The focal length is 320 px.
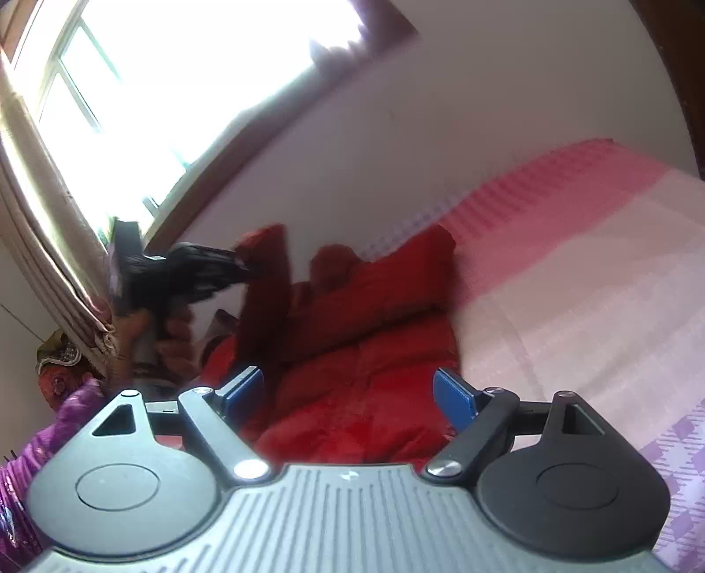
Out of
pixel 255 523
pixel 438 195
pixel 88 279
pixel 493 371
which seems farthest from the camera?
pixel 88 279

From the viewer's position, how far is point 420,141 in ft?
1.82

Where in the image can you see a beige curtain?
[40, 229]

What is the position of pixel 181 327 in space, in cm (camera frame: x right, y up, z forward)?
(-17.1, -3.6, 30.8)

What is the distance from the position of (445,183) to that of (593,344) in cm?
45.5

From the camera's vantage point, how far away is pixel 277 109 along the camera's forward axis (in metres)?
0.59

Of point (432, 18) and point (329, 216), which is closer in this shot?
point (432, 18)

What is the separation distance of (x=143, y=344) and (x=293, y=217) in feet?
1.59

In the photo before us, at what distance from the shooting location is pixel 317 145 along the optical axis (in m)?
0.61

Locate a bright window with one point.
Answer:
[176,88]

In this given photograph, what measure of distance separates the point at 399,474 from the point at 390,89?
62.4cm

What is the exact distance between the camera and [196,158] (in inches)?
30.51

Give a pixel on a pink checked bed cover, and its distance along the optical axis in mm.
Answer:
(573, 265), 277 mm

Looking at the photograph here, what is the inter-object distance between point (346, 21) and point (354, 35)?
0.04m

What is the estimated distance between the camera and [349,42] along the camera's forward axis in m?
0.50

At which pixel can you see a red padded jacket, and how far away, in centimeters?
[366, 353], 36.0 centimeters

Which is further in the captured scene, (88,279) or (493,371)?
(88,279)

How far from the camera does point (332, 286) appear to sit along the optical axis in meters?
0.57

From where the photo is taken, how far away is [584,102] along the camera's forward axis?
415 mm

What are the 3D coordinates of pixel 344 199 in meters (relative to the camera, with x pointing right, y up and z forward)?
(-0.006, 0.193, 0.661)

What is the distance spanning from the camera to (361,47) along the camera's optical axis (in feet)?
1.62
